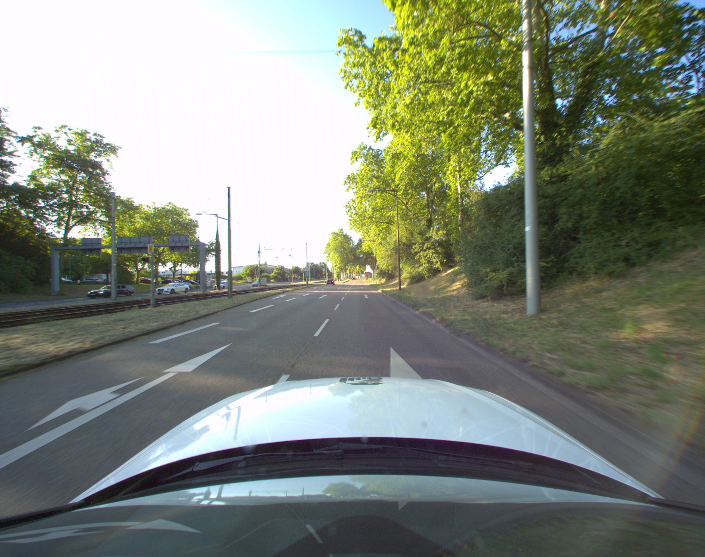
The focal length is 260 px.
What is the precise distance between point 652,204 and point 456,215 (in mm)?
12868

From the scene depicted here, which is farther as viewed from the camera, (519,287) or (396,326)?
(519,287)

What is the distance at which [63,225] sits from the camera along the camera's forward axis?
34325 millimetres

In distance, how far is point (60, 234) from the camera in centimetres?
3594

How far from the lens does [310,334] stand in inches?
293

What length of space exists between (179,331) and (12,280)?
123ft

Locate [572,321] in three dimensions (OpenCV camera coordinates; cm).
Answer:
(518, 105, 635)

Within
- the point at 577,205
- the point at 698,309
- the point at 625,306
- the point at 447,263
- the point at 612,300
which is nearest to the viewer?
the point at 698,309

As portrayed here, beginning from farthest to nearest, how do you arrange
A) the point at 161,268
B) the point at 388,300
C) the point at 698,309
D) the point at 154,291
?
the point at 161,268, the point at 154,291, the point at 388,300, the point at 698,309

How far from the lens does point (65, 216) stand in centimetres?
3205

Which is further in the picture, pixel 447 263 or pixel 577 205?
pixel 447 263

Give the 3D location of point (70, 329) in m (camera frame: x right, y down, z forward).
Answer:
(-8.69, 1.57, 7.98)

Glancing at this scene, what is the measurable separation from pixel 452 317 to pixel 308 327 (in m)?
4.81

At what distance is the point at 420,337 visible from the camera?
677 cm

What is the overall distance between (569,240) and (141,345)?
49.1 feet

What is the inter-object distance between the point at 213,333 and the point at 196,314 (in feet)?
13.6

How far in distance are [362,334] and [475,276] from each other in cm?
774

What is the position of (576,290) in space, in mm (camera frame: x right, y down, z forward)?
(6647, 413, 8016)

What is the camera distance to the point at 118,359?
534cm

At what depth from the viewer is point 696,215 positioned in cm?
826

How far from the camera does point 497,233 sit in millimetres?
11551

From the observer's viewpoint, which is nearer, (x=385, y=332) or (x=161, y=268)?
(x=385, y=332)

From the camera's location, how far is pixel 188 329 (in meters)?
8.67
